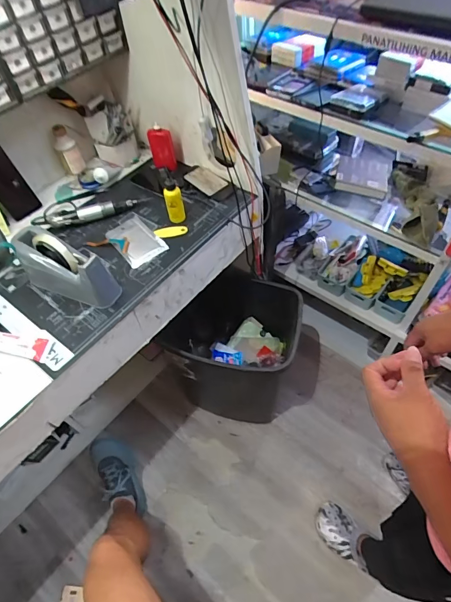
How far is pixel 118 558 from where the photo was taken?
0.679 m

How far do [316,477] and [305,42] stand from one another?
1.311m

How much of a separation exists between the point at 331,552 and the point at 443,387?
2.099ft

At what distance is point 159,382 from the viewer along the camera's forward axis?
1402 mm

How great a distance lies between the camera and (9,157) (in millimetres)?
794

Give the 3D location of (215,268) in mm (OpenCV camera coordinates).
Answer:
(-24, -74, 860)

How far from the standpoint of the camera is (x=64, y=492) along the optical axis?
1187 mm

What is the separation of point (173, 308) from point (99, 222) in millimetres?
256

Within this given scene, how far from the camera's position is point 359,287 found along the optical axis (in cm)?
123.0

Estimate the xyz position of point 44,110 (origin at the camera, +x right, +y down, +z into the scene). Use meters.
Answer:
(-0.363, -0.380, 0.765)

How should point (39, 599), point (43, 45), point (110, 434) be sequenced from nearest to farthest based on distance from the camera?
point (43, 45) → point (39, 599) → point (110, 434)

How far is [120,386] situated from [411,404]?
3.682 feet

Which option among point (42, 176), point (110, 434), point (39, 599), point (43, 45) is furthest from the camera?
point (110, 434)

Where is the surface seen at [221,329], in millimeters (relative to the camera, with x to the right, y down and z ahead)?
(-13, 100, 1270)

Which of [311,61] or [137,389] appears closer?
[311,61]

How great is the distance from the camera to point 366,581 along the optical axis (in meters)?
0.995

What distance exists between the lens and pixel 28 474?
3.697 ft

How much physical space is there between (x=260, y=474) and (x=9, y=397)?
89.0cm

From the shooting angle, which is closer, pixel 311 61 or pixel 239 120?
pixel 239 120

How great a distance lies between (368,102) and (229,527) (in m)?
1.258

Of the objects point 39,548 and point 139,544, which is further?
point 39,548

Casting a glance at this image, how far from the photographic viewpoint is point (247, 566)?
106.2 centimetres

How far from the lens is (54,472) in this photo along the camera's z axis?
3.890 ft
